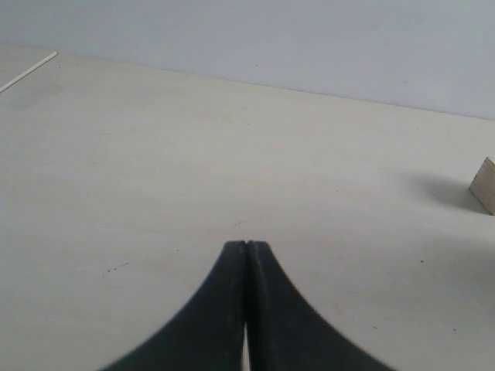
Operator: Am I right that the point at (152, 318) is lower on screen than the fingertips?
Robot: yes
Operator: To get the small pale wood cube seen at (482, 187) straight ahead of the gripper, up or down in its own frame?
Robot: down
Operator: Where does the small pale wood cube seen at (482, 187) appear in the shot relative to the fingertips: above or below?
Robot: above
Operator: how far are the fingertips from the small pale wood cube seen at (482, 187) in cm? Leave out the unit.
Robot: 44.6
